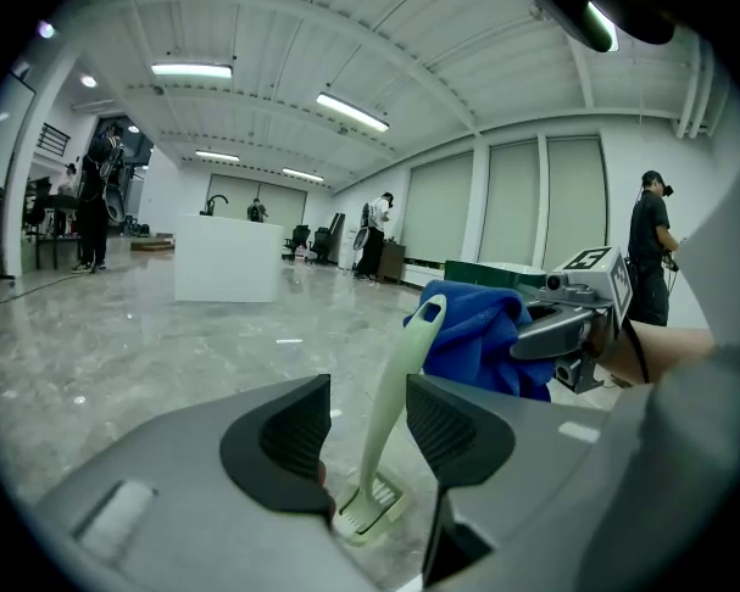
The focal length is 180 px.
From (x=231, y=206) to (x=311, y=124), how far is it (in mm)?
3759

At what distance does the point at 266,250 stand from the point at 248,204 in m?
5.236

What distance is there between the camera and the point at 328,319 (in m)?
1.158

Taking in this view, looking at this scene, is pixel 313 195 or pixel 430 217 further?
pixel 313 195

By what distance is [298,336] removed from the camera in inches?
33.81

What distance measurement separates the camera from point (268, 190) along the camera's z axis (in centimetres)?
480.6

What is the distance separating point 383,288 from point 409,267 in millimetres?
927

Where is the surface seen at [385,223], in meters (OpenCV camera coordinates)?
(0.352, -1.609, 3.897)

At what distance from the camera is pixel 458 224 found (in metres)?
2.681

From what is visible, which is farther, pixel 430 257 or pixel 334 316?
pixel 430 257

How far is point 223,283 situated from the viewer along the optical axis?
1.035 m

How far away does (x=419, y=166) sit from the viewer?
3226mm

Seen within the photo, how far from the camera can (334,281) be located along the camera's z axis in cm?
259.2

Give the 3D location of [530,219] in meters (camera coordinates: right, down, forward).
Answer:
(2.063, -0.962, 1.805)

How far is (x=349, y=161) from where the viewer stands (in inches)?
157.35

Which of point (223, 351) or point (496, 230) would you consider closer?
point (223, 351)

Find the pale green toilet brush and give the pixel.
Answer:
(390, 403)

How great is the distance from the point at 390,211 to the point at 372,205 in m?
1.040
